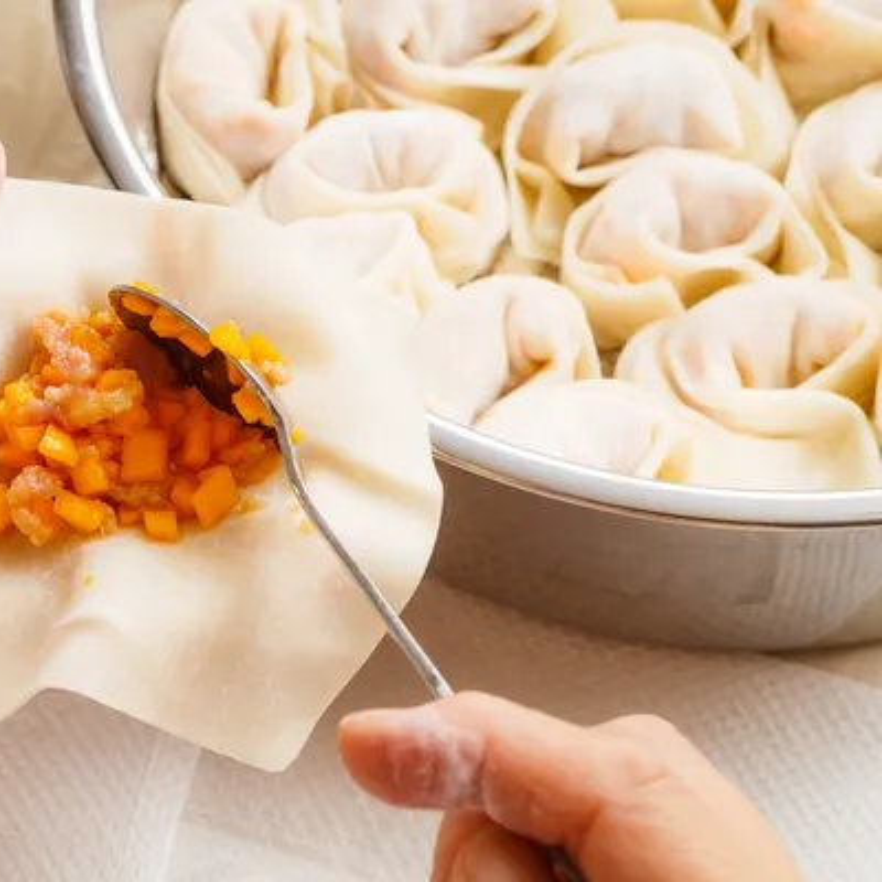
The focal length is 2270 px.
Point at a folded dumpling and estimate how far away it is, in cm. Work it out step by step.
Pixel: (631, 120)
Endpoints: (506, 168), (772, 80)
Apparent size = √((772 − 506)² + (168 − 80)²) = 280 px
Physical size ≈ 5.8 cm
Distance = focal length × physical size ÷ apparent size = 2270 × 5.8 ÷ 280 = 47.0 cm
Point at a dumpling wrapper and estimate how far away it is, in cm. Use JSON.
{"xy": [144, 598], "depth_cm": 34.9}
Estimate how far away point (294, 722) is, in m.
0.34
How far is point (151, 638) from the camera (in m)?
0.35
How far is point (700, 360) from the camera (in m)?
0.43
